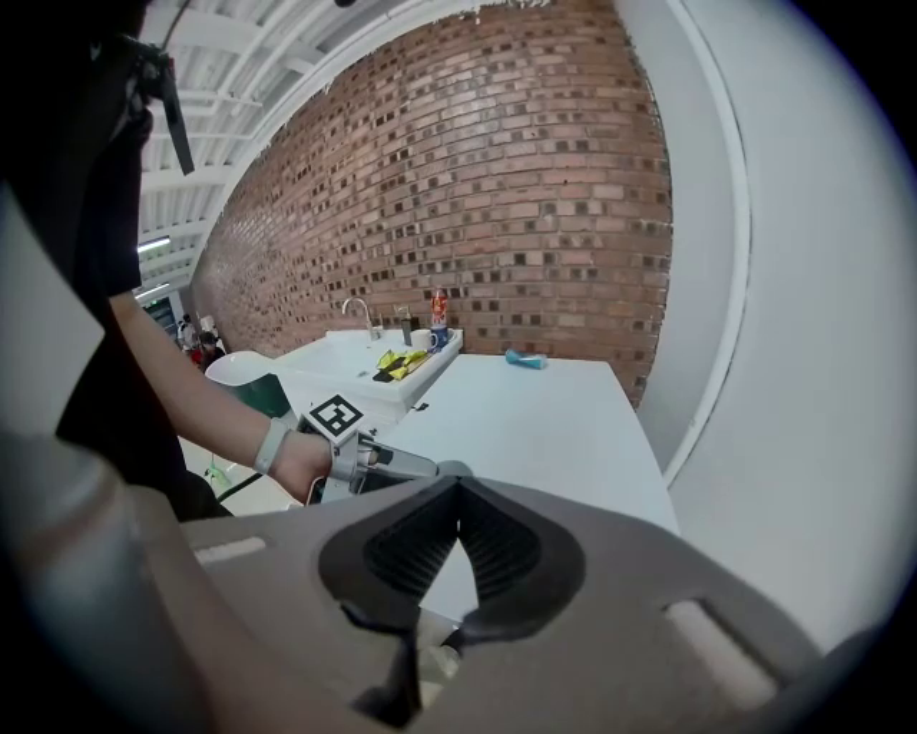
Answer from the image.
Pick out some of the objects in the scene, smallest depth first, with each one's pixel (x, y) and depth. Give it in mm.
1. blue brush: [536, 361]; 725 mm
2. white mug: [421, 339]; 918 mm
3. white sink: [344, 363]; 935 mm

